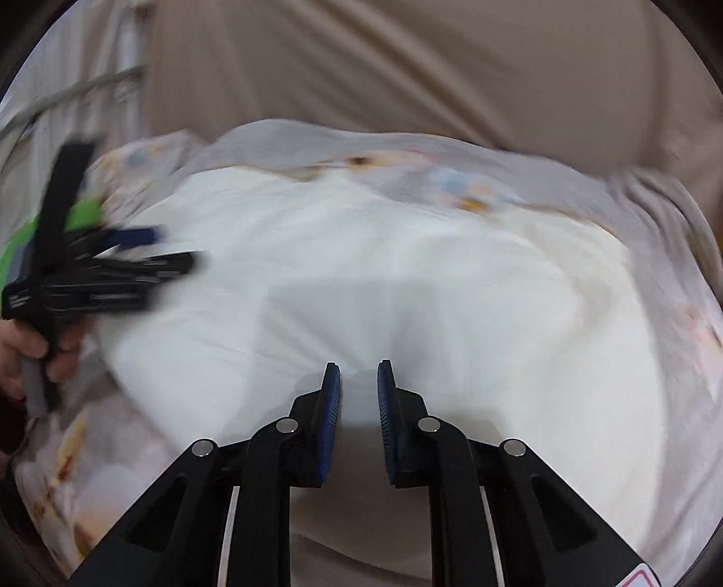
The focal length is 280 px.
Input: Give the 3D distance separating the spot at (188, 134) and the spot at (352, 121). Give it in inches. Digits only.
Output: 22.5
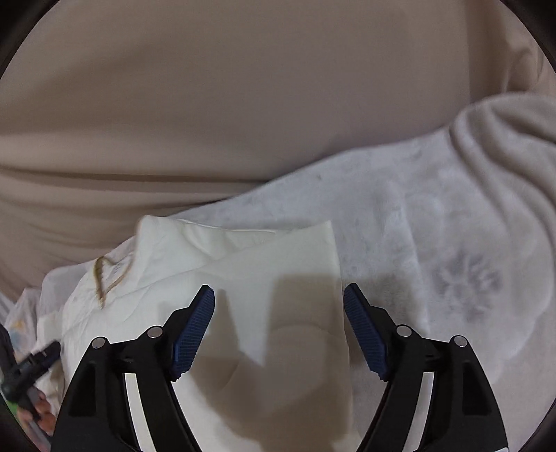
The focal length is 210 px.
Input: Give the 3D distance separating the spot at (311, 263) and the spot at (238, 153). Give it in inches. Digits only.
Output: 5.8
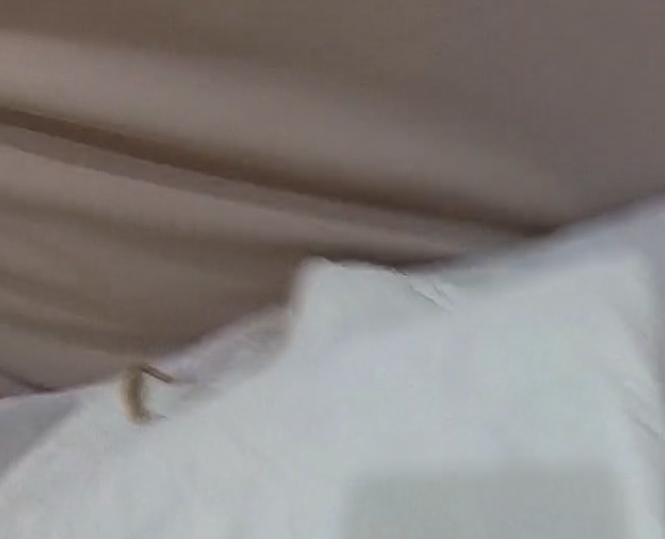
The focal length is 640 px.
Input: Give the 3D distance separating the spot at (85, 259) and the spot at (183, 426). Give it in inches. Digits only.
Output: 6.0
